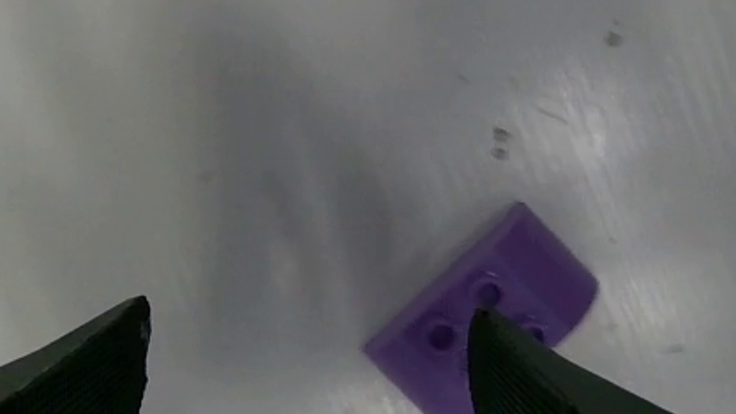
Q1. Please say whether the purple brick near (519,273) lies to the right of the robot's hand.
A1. Yes.

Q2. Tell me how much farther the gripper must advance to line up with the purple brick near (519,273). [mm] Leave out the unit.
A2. 25

